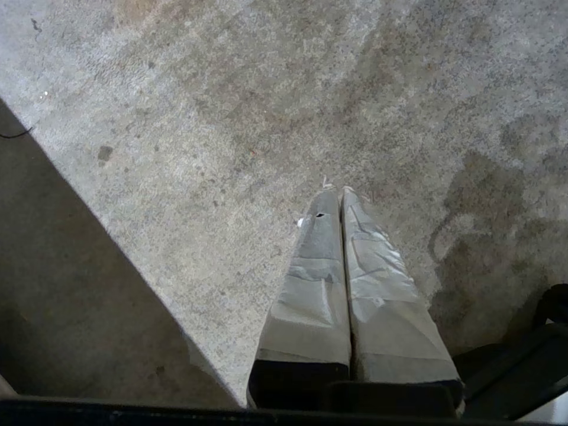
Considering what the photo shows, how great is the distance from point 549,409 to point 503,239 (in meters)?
0.271

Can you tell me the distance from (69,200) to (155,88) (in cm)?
20.1

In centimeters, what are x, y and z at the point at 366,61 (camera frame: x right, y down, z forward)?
(10.8, -19.8, 49.9)

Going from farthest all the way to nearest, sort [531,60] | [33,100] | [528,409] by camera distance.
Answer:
1. [33,100]
2. [531,60]
3. [528,409]

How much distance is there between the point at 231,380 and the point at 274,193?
0.935ft

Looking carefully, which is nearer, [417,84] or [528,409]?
[528,409]

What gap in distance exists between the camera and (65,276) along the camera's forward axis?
22.27 inches

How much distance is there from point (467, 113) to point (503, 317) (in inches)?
11.36

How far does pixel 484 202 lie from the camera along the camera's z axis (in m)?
0.504

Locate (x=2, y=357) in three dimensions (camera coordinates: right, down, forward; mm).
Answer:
(-423, 218, 588)

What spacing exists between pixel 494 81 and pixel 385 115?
0.485 feet

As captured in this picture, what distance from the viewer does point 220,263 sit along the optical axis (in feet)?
1.784

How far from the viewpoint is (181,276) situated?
551 millimetres

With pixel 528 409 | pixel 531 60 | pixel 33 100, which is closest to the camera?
pixel 528 409

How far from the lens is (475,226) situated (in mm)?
509

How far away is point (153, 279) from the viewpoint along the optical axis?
1.819ft

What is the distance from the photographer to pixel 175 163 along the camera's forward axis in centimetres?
53.4

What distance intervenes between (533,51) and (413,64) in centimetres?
15.5

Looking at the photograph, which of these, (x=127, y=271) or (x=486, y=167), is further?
(x=127, y=271)

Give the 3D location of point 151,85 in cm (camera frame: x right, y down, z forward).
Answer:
(-17.8, -17.2, 52.6)

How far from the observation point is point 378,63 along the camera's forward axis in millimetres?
498

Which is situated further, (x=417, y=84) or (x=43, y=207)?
(x=43, y=207)

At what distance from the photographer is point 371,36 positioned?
495 millimetres
